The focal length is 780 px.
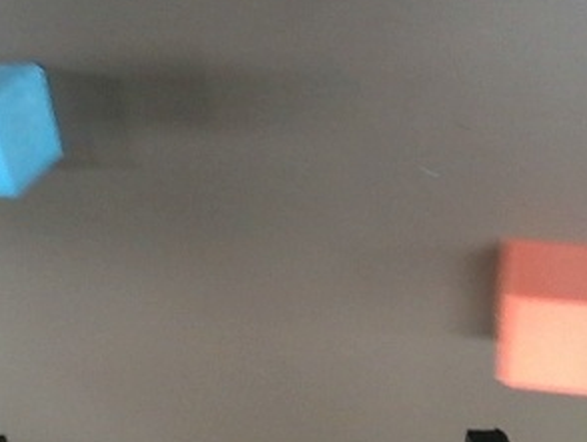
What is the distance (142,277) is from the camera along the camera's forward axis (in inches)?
21.15

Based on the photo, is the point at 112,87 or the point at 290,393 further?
the point at 290,393

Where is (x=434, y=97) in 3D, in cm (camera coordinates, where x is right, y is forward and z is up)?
(7.7, 42.3, 6.9)

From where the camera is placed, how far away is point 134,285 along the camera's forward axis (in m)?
0.542

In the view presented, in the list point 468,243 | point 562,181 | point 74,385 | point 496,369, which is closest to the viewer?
point 562,181

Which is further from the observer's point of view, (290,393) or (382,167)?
(290,393)

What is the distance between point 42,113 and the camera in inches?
18.61

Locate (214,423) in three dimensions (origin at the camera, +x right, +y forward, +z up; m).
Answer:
(-0.060, 0.594, -0.151)

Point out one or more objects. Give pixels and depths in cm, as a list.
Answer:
- orange block [566,315]: 41.1 cm

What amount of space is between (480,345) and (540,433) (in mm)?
81

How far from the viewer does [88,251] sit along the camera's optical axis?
0.536 m

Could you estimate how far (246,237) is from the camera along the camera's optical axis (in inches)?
19.66

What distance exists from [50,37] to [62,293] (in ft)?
0.637

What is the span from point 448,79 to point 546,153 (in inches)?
2.70

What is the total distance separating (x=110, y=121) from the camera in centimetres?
47.8

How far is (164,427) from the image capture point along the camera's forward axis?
1.997ft

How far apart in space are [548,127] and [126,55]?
244 mm

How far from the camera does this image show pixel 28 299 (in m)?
0.572
